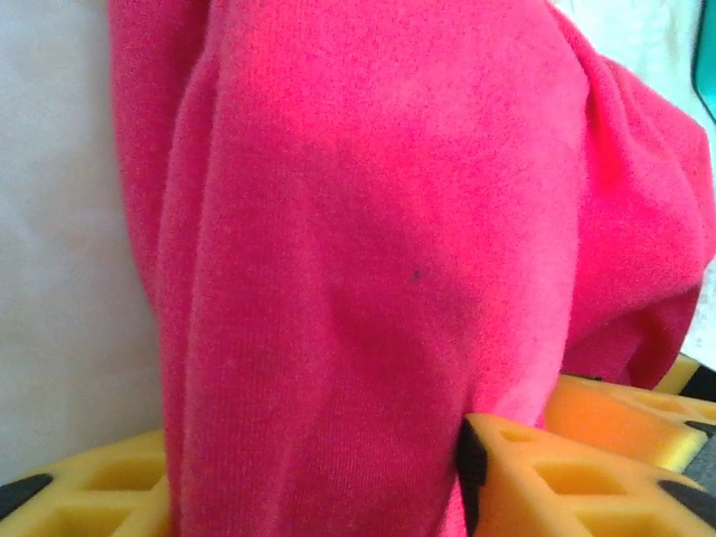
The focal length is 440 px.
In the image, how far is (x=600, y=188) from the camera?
0.119 metres

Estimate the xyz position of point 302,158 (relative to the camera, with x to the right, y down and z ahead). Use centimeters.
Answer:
(-0.7, -1.7, 6.7)

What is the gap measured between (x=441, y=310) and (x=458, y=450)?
0.029 metres

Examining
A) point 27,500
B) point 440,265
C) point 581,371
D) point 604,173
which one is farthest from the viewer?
point 581,371

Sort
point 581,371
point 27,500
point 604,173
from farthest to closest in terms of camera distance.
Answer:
point 581,371 > point 604,173 > point 27,500

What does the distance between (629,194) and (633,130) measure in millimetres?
20

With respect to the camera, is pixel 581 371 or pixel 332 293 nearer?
pixel 332 293

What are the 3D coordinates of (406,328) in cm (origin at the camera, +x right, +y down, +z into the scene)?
(1.0, 1.0, 7.8)

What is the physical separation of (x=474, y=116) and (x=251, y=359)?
6.1 cm

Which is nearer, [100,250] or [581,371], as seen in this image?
[100,250]

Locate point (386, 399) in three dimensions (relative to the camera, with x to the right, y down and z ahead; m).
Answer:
(0.006, 0.023, 0.078)

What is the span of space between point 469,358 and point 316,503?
0.126 feet

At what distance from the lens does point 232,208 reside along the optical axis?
0.205ft

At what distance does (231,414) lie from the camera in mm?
61

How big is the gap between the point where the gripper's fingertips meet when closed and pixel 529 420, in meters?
0.043

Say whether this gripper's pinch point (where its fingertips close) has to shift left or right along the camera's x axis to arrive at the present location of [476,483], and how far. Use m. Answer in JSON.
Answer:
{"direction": "right", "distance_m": 0.023}

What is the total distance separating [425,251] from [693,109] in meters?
0.337

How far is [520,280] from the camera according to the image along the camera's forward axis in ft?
0.300

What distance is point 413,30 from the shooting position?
76mm

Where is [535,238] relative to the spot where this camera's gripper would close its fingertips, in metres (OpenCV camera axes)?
(0.039, -0.041, 0.000)

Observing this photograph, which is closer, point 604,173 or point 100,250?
point 100,250

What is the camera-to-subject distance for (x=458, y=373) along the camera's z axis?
8.4 centimetres

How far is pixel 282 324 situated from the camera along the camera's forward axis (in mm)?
65

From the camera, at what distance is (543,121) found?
0.317ft

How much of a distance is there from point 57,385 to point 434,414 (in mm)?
65

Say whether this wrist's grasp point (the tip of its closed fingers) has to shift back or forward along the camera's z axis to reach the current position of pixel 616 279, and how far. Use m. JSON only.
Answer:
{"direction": "forward", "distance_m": 0.032}

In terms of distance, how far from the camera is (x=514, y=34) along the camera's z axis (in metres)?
0.090
